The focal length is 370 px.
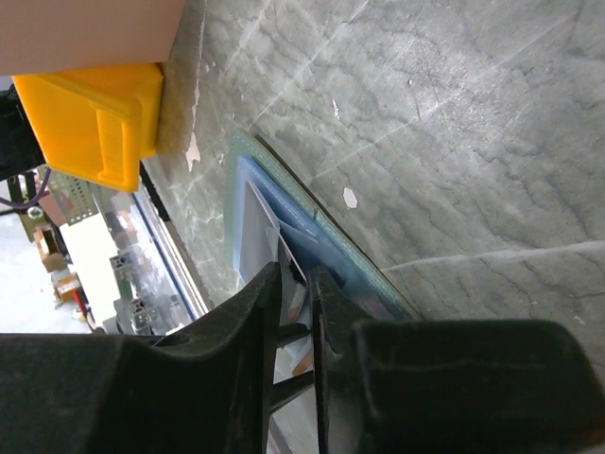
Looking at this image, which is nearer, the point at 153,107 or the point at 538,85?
the point at 538,85

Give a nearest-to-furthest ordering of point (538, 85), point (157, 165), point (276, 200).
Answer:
point (538, 85) → point (276, 200) → point (157, 165)

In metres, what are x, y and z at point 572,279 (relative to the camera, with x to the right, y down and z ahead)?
(0.056, 0.012, 0.079)

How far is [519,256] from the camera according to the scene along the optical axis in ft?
0.285

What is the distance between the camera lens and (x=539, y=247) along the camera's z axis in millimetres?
82

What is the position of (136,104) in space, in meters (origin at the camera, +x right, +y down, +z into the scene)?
(-0.101, -0.070, 0.216)

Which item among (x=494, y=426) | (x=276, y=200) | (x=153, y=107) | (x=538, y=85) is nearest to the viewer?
(x=494, y=426)

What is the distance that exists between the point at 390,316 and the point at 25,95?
33.6 centimetres

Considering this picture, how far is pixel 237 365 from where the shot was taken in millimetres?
65

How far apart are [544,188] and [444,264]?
0.116ft

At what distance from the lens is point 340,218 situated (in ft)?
0.452

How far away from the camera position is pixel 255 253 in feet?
0.627

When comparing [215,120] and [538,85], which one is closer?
[538,85]

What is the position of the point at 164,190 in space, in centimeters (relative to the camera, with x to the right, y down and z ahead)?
(-13.1, -3.0, 33.5)

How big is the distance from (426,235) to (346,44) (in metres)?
0.061

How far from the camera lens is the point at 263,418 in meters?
0.096

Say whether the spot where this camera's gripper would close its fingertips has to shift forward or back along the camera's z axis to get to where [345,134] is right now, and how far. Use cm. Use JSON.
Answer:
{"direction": "back", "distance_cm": 2.8}

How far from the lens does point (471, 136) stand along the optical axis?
3.43 inches

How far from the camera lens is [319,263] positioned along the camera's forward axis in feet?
0.485

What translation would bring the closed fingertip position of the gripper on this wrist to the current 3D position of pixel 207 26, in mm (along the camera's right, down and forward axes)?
(-45, -110, 24)

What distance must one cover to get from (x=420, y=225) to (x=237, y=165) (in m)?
0.098

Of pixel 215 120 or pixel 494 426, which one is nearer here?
pixel 494 426

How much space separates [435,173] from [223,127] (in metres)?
0.129

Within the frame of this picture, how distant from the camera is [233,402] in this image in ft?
0.198

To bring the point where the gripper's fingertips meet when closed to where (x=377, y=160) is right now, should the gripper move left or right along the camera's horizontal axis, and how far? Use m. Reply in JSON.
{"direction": "right", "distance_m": 0.024}

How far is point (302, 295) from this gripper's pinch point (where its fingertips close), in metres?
0.021

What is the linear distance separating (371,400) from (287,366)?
0.211 metres
